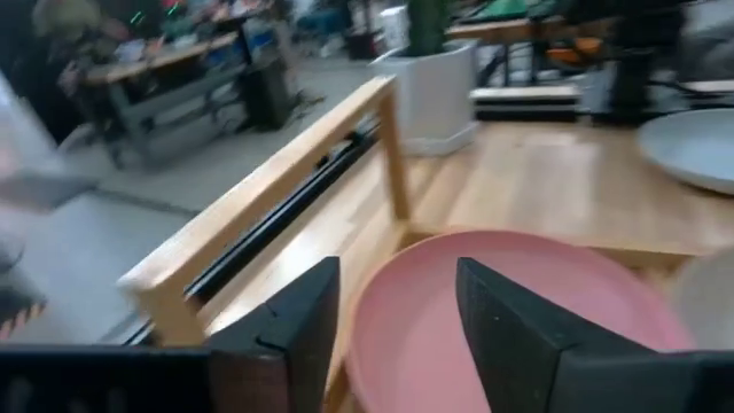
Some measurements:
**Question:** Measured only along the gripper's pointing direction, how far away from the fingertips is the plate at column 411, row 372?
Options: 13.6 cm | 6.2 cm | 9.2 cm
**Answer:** 9.2 cm

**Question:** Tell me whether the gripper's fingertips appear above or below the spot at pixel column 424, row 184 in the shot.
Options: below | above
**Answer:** below

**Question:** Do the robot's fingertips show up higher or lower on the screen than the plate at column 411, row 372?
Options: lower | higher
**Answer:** higher

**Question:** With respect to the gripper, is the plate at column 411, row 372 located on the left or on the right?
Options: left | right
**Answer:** right

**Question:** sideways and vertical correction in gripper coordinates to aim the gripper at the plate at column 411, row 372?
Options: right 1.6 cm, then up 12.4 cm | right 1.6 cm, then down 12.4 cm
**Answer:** right 1.6 cm, then down 12.4 cm

